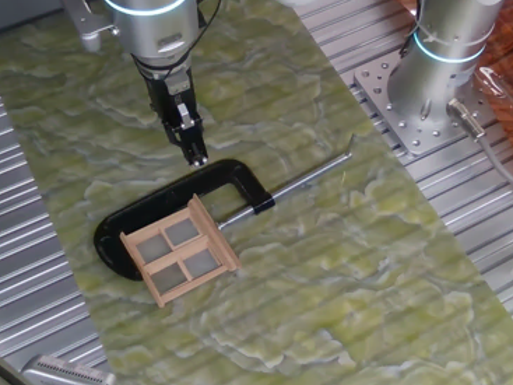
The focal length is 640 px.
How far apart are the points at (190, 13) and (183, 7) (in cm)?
1.9
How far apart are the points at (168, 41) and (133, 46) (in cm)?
4.3
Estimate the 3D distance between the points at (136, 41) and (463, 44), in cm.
56.4
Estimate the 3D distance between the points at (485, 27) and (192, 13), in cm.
52.4
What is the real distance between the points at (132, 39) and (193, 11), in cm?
7.6
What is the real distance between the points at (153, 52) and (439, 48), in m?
0.53
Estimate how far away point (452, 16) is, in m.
1.00
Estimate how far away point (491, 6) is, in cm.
98.5
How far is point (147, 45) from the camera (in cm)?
72.3
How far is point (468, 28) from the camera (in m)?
1.02
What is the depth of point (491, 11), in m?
1.00
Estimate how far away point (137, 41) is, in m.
0.72
